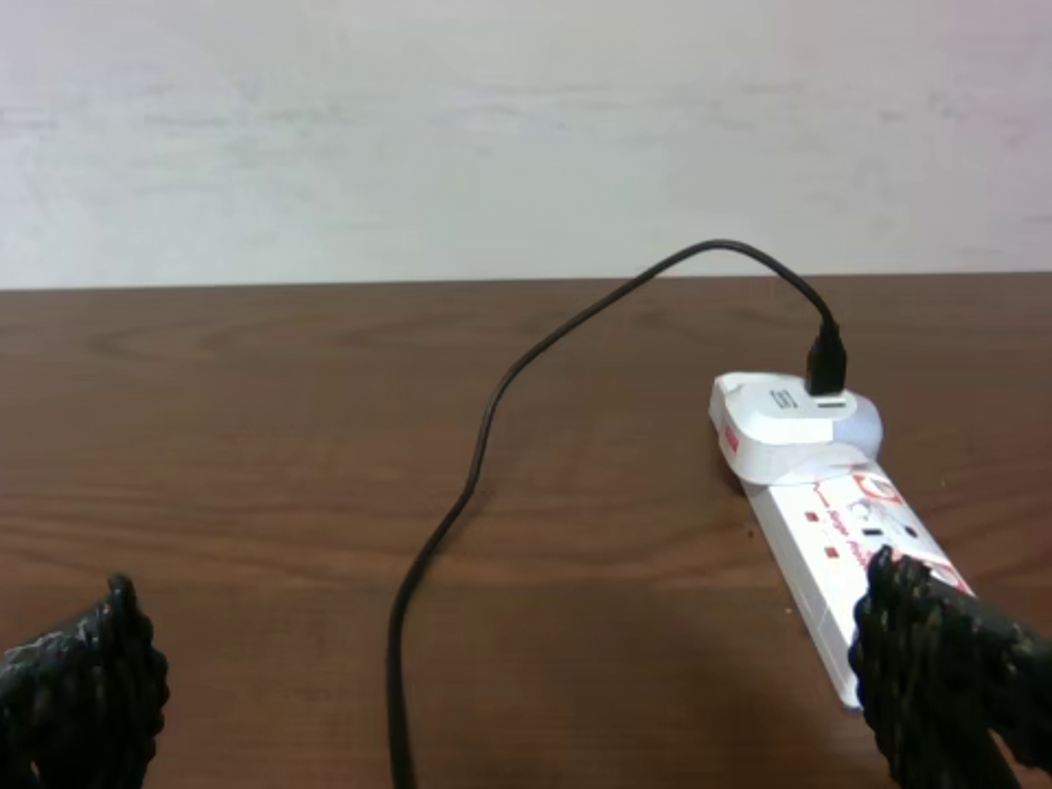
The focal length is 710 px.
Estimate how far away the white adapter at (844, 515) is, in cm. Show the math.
Physical size ~ 6.6 cm
Edges: (772, 550), (896, 490)
Apparent size = sqrt((896 - 772)**2 + (550 - 490)**2) = 138 px
Depth = focal length * physical size / apparent size = 710 * 6.6 / 138 = 34.0 cm
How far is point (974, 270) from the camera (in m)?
0.607
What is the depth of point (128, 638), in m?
0.090
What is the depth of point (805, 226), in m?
0.591
